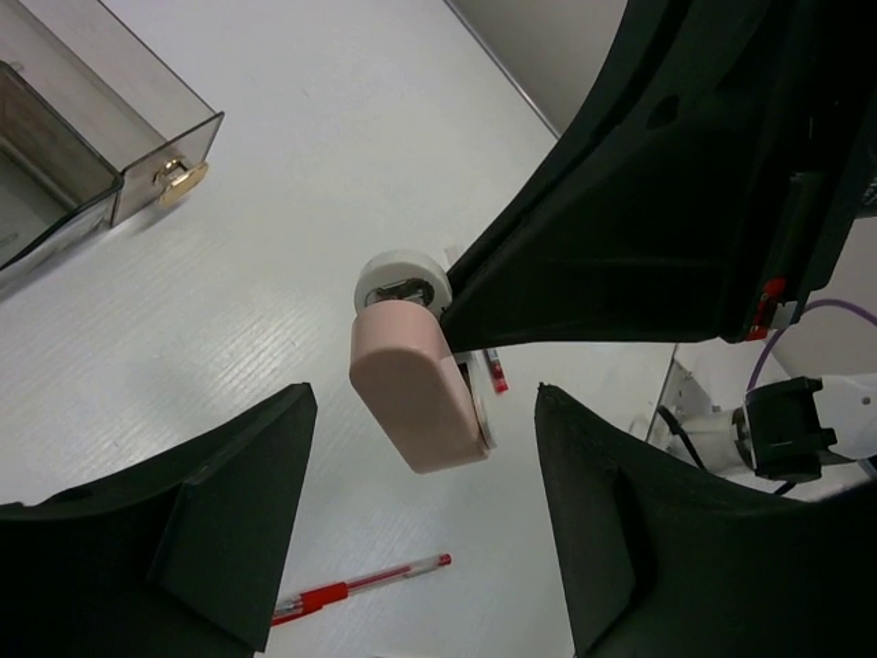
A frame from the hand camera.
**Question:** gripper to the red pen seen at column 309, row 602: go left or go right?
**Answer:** left

